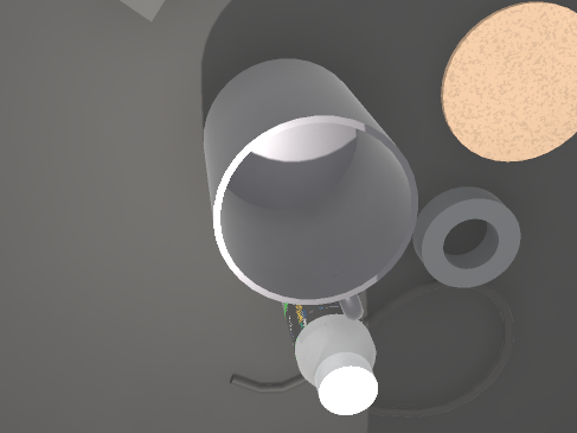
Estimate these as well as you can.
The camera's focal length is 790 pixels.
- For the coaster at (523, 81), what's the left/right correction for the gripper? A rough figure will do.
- Right: 7 inches
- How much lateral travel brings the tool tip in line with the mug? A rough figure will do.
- Right: 3 inches
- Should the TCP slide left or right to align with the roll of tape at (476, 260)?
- Right
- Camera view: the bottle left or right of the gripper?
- Right
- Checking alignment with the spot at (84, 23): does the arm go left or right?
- Left
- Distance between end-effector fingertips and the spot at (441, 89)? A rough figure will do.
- ~15 inches
